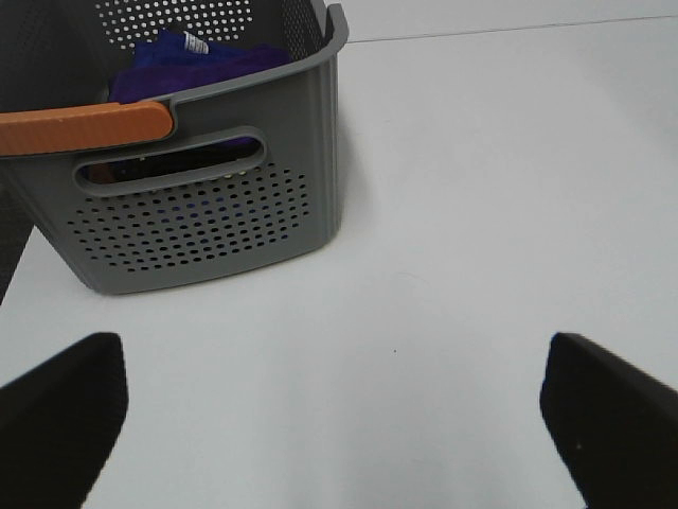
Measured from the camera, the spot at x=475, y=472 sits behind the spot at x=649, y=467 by 252 millimetres.
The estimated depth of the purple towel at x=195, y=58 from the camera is 555 millimetres.
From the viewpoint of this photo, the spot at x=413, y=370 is 385 millimetres away.
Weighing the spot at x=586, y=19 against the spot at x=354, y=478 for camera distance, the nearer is the spot at x=354, y=478.
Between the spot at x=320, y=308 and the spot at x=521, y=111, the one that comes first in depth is the spot at x=320, y=308.
